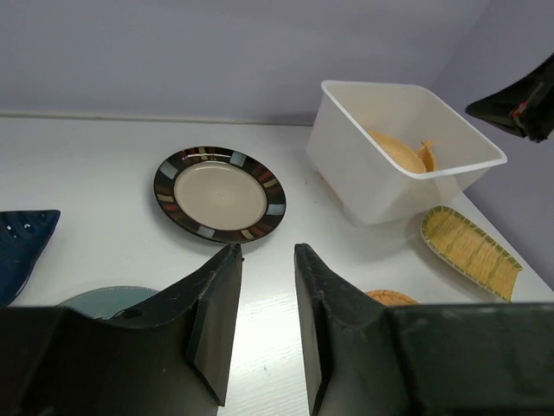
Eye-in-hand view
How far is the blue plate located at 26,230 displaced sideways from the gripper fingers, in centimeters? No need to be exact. 30 centimeters left
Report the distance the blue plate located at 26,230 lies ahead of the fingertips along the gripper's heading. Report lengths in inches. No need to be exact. ~6 inches
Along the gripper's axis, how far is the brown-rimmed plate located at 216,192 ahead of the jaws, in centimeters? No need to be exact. ~31 centimeters
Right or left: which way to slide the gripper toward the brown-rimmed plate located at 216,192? left
